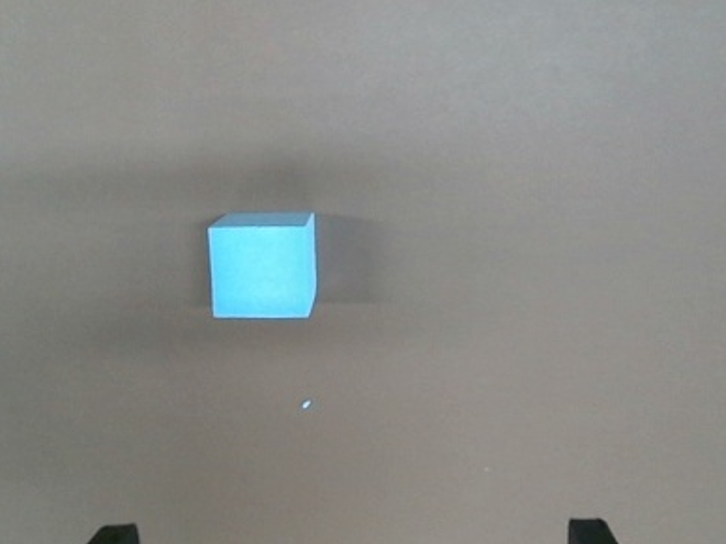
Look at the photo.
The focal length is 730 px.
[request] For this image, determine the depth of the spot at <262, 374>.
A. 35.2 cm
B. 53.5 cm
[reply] B.
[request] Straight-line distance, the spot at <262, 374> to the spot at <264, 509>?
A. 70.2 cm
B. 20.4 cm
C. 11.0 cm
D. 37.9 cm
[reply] C.
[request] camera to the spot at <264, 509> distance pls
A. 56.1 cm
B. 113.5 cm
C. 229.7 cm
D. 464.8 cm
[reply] A.
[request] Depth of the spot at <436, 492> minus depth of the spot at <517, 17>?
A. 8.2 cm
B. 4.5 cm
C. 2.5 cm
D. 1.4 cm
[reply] A.
